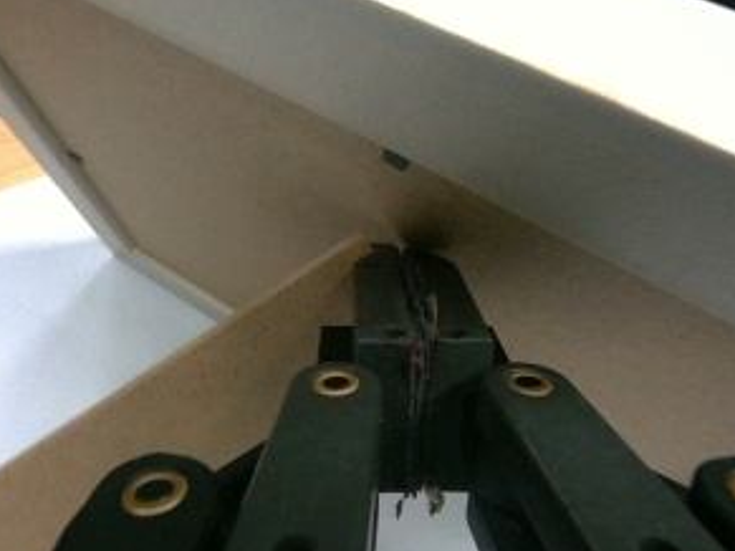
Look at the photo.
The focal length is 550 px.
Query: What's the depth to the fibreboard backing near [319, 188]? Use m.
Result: 0.134 meters.
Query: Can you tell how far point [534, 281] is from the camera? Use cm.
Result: 12.6 centimeters.
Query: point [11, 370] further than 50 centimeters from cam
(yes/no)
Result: No.
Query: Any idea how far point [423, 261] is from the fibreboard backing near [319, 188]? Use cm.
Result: 3.7 centimeters.
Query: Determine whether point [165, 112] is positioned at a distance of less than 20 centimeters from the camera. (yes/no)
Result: Yes.
